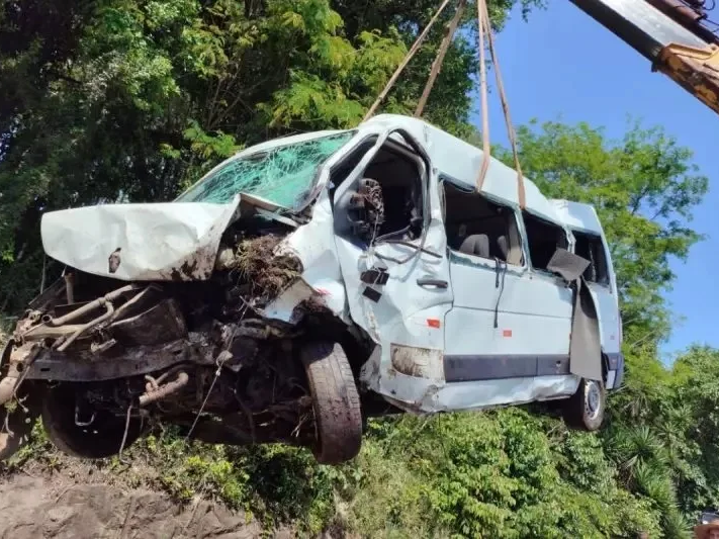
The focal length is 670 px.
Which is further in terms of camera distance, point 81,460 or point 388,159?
point 81,460

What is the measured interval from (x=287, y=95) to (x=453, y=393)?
6.70 meters

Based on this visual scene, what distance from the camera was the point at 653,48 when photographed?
620 centimetres

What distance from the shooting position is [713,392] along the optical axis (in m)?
20.0

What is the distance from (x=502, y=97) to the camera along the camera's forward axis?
20.3 feet

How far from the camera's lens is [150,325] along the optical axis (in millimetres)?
3634

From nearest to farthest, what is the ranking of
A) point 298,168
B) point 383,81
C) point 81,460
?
point 298,168 → point 81,460 → point 383,81

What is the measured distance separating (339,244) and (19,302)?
21.4 ft

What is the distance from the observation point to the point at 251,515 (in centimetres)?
803

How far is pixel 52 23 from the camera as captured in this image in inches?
378

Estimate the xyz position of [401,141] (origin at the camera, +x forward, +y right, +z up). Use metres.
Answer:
(4.54, 0.29, 0.87)

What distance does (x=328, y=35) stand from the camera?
1054 cm

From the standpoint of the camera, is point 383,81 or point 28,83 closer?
point 28,83

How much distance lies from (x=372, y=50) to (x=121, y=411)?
8133mm

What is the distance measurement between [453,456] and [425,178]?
7950 mm

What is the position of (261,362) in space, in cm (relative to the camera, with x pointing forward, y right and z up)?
(387, -57, -54)

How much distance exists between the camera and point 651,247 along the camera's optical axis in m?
21.5

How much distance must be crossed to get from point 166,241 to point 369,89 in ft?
27.5

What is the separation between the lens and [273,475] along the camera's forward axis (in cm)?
863

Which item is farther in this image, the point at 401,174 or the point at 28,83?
the point at 28,83

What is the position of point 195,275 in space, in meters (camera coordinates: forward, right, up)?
(3.40, -0.83, -0.03)

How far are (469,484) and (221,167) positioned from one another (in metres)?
7.79

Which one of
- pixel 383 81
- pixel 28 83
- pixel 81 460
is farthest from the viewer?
pixel 383 81
